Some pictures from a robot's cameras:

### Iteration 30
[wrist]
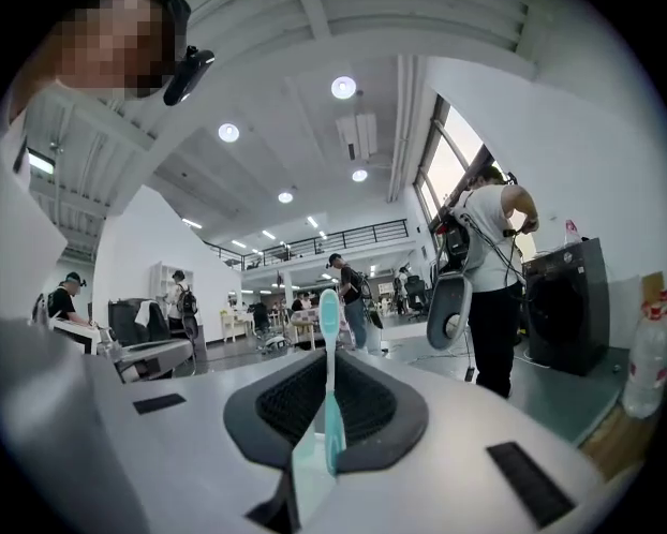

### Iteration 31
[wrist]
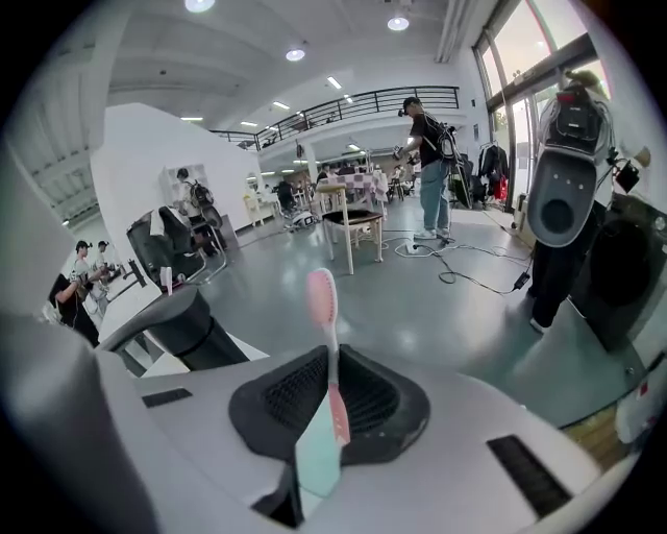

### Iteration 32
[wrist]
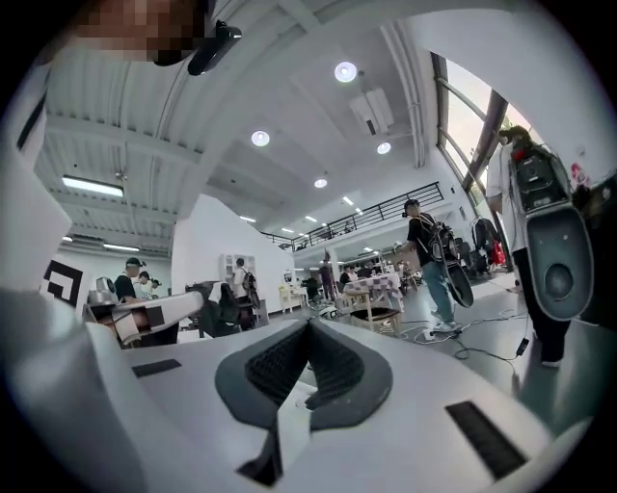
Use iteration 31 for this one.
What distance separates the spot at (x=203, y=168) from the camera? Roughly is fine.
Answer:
2.5 m
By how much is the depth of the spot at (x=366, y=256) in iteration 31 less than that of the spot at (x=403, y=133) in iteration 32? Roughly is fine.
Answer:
2.4 m
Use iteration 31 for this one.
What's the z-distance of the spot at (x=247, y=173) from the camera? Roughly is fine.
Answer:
3.7 m
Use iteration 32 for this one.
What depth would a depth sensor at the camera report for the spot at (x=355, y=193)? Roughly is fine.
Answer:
6.3 m
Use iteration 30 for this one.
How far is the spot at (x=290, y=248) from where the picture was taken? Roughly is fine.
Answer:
7.2 m
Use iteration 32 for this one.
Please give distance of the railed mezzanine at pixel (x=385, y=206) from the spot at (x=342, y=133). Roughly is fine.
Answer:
3.4 m
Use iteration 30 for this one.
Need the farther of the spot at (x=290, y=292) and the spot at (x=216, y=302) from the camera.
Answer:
The spot at (x=290, y=292)
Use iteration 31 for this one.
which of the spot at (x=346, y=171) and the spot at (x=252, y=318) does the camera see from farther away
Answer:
The spot at (x=346, y=171)
